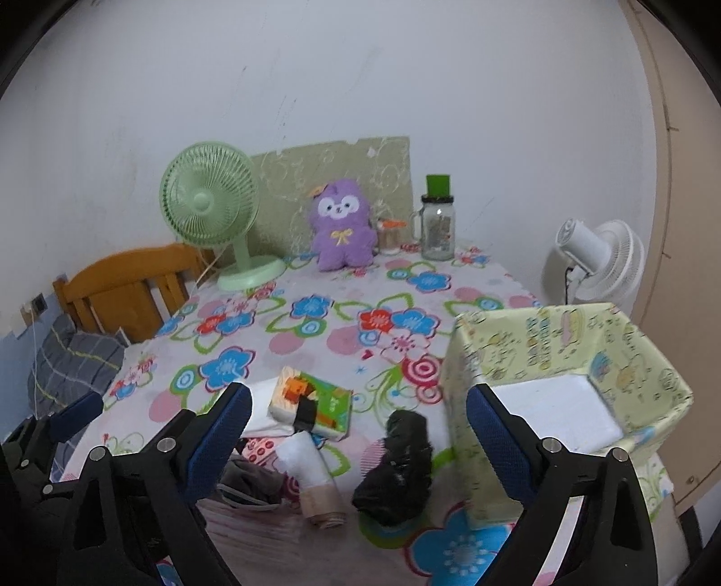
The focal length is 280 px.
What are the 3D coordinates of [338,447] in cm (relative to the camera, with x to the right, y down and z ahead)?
(-1.8, 12.7, 23.3)

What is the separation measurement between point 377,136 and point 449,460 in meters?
0.66

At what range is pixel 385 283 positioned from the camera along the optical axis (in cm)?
51.3

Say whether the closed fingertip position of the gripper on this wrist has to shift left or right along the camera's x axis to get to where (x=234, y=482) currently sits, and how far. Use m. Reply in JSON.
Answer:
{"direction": "left", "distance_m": 0.091}

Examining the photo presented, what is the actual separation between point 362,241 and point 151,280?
70.1 cm

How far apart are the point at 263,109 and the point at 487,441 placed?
0.75 meters

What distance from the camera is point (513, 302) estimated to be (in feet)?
1.34

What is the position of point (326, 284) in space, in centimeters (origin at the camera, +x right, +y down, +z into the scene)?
(-6.2, -4.7, 53.6)

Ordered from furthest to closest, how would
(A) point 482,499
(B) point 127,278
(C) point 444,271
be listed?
(B) point 127,278
(C) point 444,271
(A) point 482,499

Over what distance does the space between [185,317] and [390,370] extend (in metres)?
0.43

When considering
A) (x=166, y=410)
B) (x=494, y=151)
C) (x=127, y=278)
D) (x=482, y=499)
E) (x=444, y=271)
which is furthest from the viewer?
(x=127, y=278)

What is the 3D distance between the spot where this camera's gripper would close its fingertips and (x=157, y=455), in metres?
0.09

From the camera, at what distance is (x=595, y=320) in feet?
0.69

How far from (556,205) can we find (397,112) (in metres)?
0.54

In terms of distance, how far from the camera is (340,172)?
621 millimetres

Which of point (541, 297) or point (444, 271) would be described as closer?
point (444, 271)

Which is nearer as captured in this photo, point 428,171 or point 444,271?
point 444,271

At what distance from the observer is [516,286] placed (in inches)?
17.97

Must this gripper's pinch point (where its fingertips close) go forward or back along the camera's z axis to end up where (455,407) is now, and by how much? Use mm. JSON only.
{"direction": "forward", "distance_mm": 79}

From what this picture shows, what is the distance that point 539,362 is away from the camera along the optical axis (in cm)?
23.3

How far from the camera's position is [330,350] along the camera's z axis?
0.36 meters

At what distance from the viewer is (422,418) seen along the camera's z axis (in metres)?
0.23

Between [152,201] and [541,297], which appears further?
[541,297]

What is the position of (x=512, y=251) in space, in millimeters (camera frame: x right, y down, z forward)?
(454, -169, 720)

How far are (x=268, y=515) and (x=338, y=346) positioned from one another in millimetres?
237

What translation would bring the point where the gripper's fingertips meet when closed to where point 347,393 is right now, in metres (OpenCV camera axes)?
(-0.012, 0.046, 0.134)

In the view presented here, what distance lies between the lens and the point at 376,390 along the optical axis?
290 millimetres
